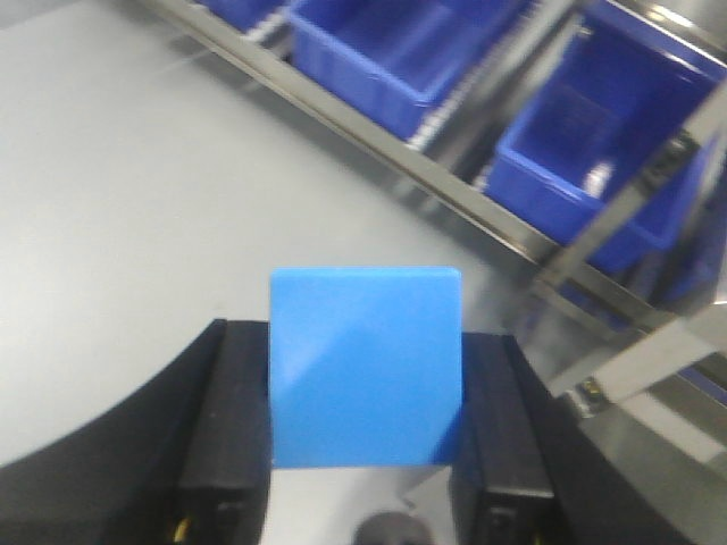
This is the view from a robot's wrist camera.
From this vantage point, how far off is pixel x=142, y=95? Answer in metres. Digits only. 1.41
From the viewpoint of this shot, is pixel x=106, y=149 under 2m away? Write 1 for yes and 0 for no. 1
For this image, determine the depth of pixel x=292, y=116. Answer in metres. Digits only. 1.43
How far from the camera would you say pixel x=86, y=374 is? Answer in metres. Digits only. 1.09
